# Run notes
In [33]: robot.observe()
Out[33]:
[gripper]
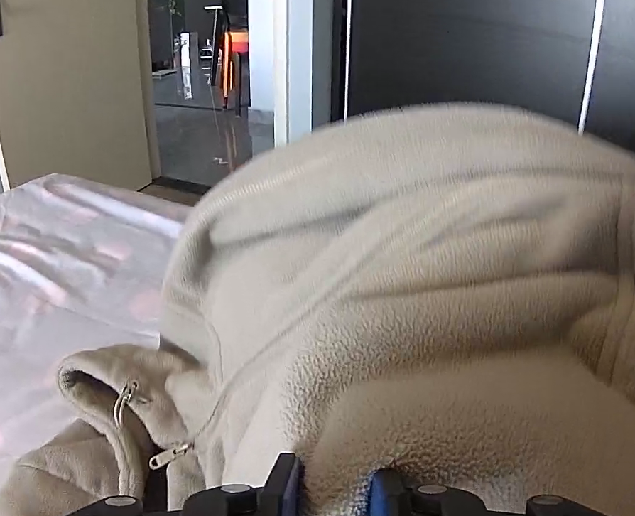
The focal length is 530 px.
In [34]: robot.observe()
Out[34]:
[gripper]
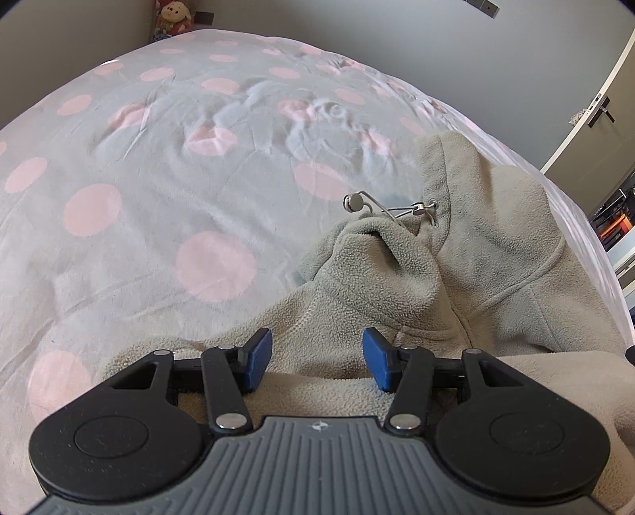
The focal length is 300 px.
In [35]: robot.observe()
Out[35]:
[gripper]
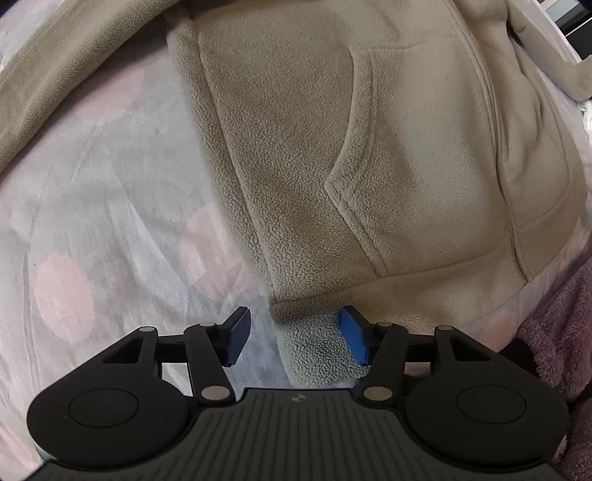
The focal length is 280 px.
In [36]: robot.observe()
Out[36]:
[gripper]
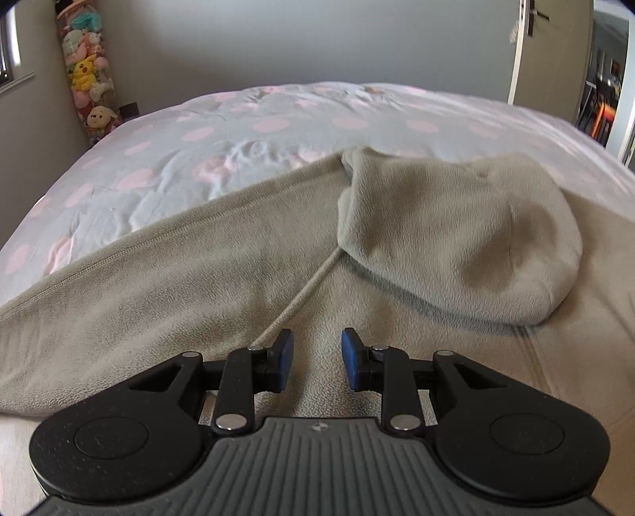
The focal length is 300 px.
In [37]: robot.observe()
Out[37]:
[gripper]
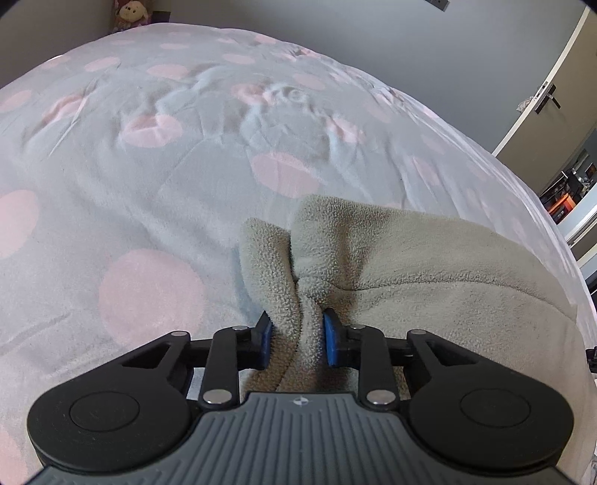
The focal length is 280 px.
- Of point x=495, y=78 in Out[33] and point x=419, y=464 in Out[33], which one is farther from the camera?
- I'd go with point x=495, y=78 in Out[33].
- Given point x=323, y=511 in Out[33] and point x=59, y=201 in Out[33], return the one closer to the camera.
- The nearer one is point x=323, y=511 in Out[33].
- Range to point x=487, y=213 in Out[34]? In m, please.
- The depth is 0.232 metres.
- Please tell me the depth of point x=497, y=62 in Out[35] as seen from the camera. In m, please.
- Roughly 0.209 metres from the viewpoint.
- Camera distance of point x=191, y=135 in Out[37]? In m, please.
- Close to 0.256 metres.
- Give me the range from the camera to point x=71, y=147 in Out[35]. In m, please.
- Approximately 0.165 metres.
